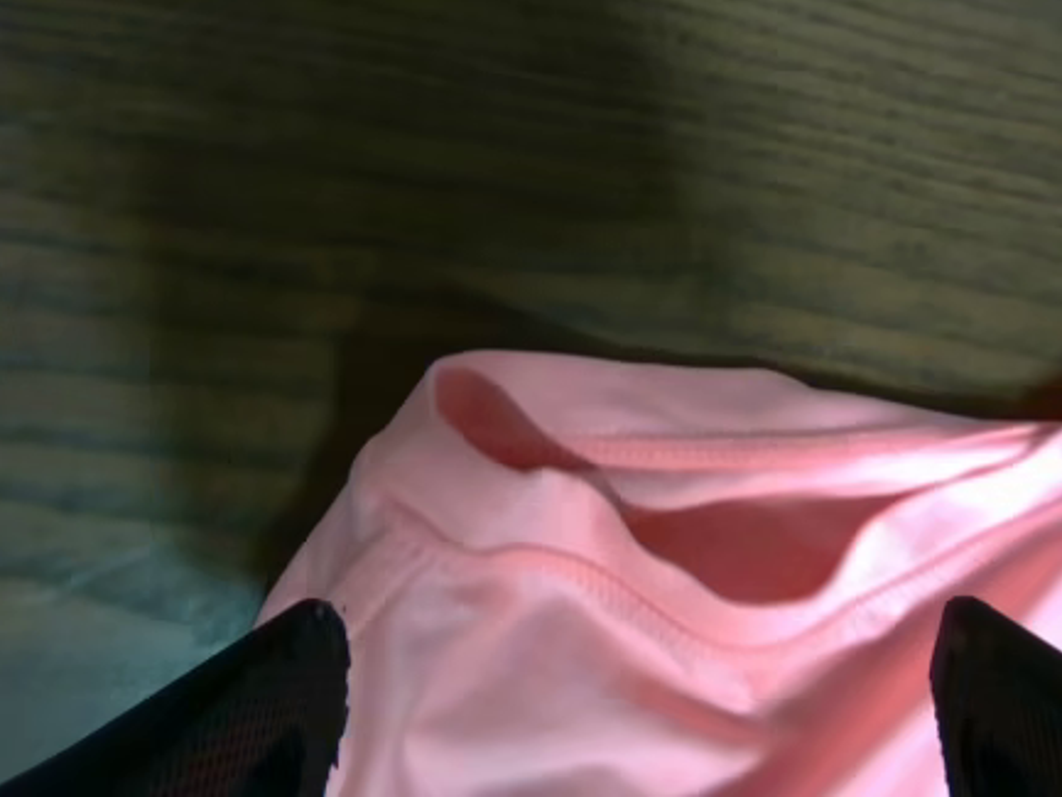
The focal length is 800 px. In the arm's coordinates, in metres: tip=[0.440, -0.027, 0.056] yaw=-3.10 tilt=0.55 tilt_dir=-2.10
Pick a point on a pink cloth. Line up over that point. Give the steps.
Pink cloth: pixel (638, 555)
Spot straight below the gripper: (535, 544)
Gap right in the image ≈ 0.020 m
Gap up in the image ≈ -0.004 m
Image right, in the arm's axes = (cos(yaw), sin(yaw)) = (cos(-3.10), sin(-3.10)) = (-0.999, -0.042)
Image up, in the arm's axes = (-sin(yaw), cos(yaw)) = (0.042, -0.999)
Move = gap right × image right + gap up × image up = 0.020 × (-0.999, -0.042) + (-0.004) × (0.042, -0.999) = (-0.020, 0.003) m
New position = tip + move = (0.440, -0.027) + (-0.020, 0.003) = (0.420, -0.024) m
Distance to move = √((-0.020)² + 0.003²) = 0.02022 m
Lined up before moving (within 0.02 m)? 0.02022 ≥ 0.02, so no
